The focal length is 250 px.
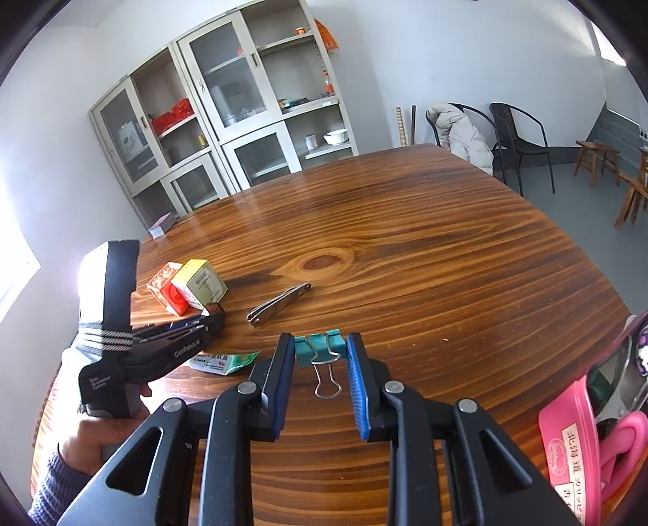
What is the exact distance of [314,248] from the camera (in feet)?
1.080

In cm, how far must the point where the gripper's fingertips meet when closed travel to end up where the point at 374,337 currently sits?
8.7

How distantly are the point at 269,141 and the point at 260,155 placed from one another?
0.414ft

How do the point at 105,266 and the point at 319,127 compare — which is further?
the point at 319,127

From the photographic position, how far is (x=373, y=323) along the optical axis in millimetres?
212

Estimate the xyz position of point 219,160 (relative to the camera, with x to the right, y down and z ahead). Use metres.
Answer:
(-0.628, -0.739, 1.377)

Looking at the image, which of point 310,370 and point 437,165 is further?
point 437,165

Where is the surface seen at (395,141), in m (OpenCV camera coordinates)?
(0.599, -1.053, 1.674)

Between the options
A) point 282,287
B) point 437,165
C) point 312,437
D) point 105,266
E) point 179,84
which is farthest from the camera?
point 179,84

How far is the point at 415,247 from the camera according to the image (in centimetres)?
27.1

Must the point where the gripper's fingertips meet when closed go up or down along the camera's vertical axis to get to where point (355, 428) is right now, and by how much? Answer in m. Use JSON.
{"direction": "down", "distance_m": 0.068}

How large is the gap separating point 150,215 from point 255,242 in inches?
70.56

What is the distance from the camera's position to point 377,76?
4.402ft

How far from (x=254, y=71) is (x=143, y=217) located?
4.334ft

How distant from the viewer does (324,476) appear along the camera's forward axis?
126 mm

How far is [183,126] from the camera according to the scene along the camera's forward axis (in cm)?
139.3

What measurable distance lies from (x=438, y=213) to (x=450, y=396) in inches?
9.83

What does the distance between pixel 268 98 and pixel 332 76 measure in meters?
0.397

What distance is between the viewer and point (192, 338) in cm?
18.9

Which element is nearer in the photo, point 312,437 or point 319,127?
point 312,437

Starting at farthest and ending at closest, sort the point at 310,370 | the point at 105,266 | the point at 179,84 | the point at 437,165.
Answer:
the point at 179,84 → the point at 437,165 → the point at 310,370 → the point at 105,266

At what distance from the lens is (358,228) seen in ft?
1.101

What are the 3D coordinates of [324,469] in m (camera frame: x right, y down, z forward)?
(0.004, 0.129, 0.130)

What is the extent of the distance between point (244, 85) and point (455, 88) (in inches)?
62.91

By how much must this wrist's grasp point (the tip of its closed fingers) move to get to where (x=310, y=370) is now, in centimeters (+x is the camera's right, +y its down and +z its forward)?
(-0.7, 4.1, 6.5)

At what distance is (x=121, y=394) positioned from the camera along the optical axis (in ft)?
0.359

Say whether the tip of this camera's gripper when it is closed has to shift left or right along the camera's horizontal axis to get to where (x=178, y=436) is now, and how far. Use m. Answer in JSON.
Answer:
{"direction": "left", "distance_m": 0.040}
